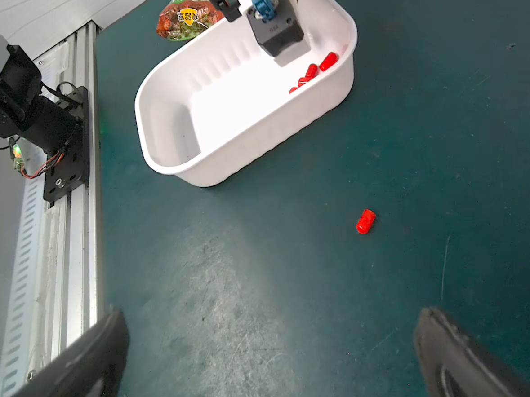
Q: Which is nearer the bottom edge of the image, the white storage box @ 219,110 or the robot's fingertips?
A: The robot's fingertips are closer to the bottom edge than the white storage box @ 219,110.
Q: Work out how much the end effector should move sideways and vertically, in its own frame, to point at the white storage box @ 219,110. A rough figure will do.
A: The gripper should go 7 cm to the left and 4 cm down.
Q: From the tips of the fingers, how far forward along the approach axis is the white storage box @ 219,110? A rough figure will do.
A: Roughly 33 cm.
